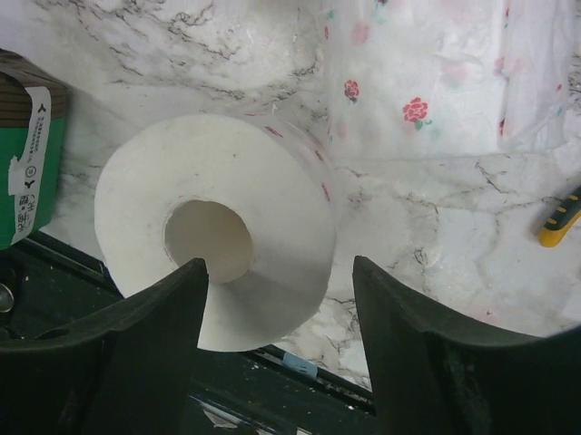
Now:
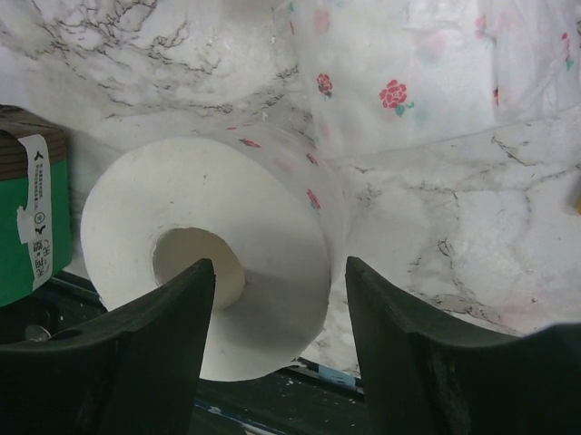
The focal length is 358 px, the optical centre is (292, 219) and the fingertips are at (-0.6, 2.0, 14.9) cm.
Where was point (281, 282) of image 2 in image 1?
[287, 265]
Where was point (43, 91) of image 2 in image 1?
[48, 44]
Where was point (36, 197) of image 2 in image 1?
[32, 150]
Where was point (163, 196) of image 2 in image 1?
[189, 167]
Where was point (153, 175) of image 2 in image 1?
[183, 146]
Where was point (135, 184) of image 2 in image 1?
[163, 152]
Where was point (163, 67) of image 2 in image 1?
[182, 43]
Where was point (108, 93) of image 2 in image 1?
[119, 59]
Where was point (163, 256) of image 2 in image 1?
[176, 225]
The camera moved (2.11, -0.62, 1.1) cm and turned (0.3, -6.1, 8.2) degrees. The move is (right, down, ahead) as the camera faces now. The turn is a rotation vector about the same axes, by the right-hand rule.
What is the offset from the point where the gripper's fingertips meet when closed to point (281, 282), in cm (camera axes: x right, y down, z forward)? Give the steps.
Same point in image 1: (287, 265)
Lens distortion: small
With the camera's turn undone = (287, 265) rotated by (-0.3, 6.1, -8.2) degrees = (332, 265)
Parallax in x = 332 - 281 = 51 px
Pixels from centre = 332 - 292 = 40 px
Depth = (focal length * move right - pixels from centre * move ahead) / parallax = (358 * 2.11 - 40 * 1.1) / 51 = (755.38 - 44) / 51 = 711.38 / 51 = 13.9 cm
Right of the camera = (x - centre x) * depth / focal length = (281 - 292) * 13.9 / 358 = -0.4 cm
Down from the camera = (y - centre y) * depth / focal length = (282 - 219) * 13.9 / 358 = 2.4 cm
From the fingertips = (right, down, depth) - fingertips = (-0.4, 2.4, 13.9) - (-0.6, 2.0, 14.9) = (0.2, 0.4, -1.0) cm
Between the fingers? yes
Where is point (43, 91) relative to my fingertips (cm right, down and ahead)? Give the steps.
Same point in image 1: (48, 44)
Lens distortion: small
With the camera's turn undone = (48, 44) rotated by (-0.3, 6.1, -8.2) degrees = (80, 89)
Parallax in x = 80 - 43 = 37 px
Pixels from centre = 80 - 292 = -212 px
Depth = (focal length * move right - pixels from centre * move ahead) / parallax = (358 * 2.11 - (-212) * 1.1) / 37 = (755.38 - (-233.2)) / 37 = 988.58 / 37 = 26.7 cm
Right of the camera ≈ -18.9 cm
Down from the camera ≈ -9.7 cm
From the fingertips = (right, down, depth) - fingertips = (-18.9, -9.7, 26.7) - (-0.6, 2.0, 14.9) = (-18.3, -11.7, 11.8) cm
Between the fingers? no
